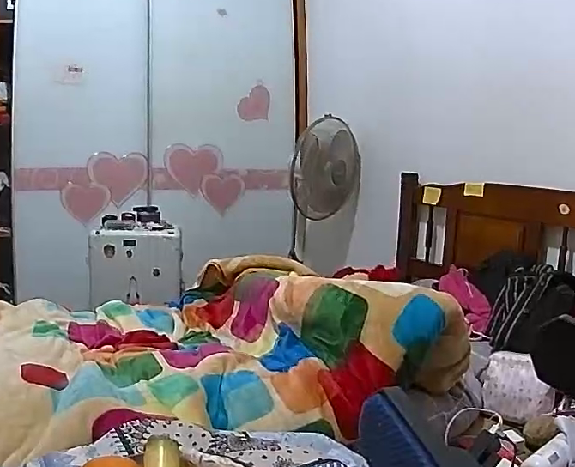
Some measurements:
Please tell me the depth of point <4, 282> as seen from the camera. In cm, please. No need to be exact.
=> 205
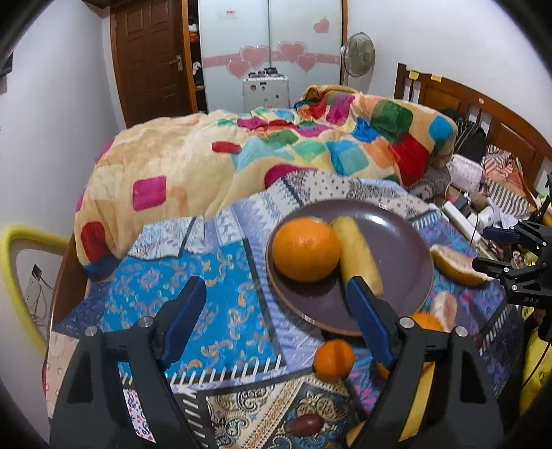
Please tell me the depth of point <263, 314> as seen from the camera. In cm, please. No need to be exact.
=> 19
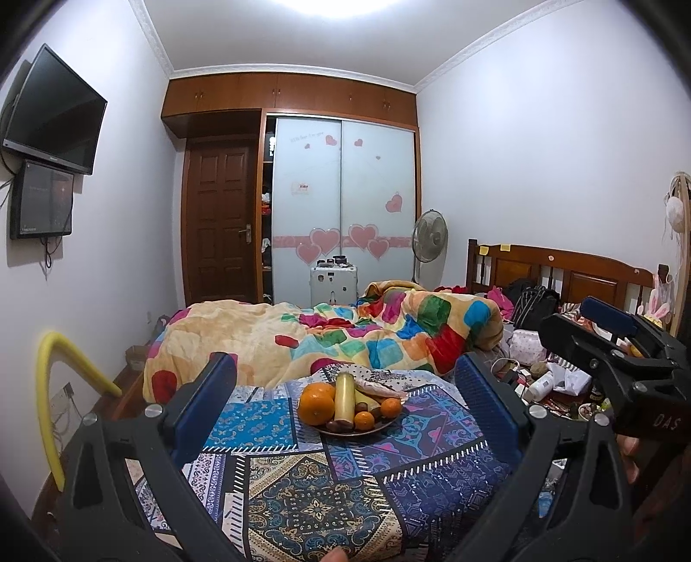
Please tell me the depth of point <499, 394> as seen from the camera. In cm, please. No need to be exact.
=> 8
